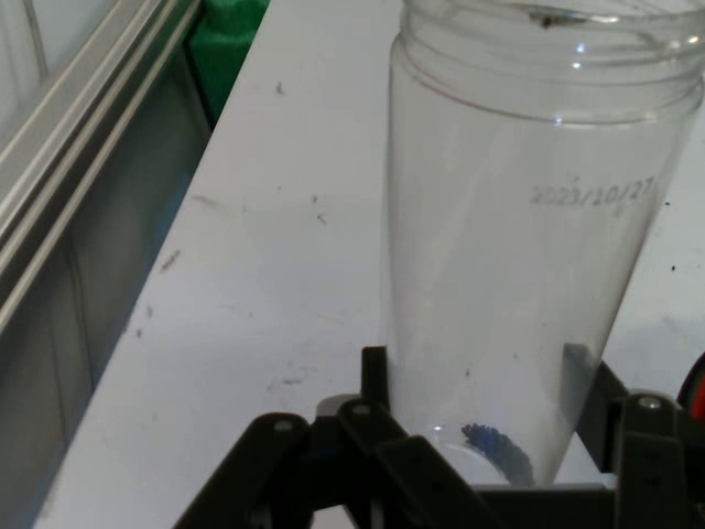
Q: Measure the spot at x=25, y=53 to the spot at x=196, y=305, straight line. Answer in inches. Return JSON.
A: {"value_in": 14.2}
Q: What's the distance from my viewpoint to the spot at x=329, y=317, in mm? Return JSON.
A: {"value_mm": 374}
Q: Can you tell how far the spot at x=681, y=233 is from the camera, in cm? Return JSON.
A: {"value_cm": 38.4}
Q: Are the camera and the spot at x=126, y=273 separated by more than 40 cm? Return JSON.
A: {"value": true}
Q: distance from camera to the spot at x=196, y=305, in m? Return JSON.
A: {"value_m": 0.391}
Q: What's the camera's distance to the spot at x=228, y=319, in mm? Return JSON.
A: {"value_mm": 382}
